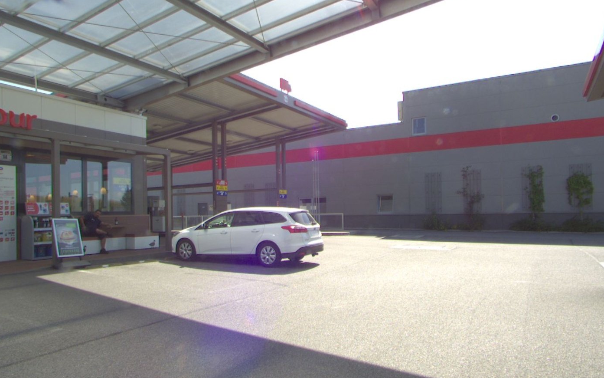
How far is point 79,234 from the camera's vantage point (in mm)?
10233

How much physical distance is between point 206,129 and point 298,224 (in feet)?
44.2

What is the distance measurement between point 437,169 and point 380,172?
12.8 feet

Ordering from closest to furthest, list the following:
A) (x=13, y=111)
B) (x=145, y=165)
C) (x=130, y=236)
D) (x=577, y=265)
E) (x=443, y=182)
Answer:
(x=13, y=111), (x=577, y=265), (x=130, y=236), (x=145, y=165), (x=443, y=182)

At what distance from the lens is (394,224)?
29800mm

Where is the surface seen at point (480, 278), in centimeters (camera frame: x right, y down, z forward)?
(391, 189, 953)

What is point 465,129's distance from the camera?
27958mm

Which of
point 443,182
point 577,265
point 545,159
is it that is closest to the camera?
point 577,265

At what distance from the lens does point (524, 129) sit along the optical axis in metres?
26.4

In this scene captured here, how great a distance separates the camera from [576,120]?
25.2 metres

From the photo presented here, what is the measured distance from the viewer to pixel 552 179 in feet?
83.8

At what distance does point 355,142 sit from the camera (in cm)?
3149

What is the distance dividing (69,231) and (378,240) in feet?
46.7

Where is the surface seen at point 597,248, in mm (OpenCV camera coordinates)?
(11323, 2188, 16906)

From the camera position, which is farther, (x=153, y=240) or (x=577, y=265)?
(x=153, y=240)

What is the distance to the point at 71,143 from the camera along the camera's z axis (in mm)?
12087

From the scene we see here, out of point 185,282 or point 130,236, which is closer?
point 185,282

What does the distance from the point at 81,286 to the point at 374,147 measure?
2527 centimetres

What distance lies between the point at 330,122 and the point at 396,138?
7.81 metres

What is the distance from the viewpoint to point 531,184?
26029mm

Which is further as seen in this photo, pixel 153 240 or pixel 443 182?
pixel 443 182

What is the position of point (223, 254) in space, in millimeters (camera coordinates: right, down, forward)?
(-2097, 1703, 11242)

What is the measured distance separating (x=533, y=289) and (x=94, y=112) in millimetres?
12400
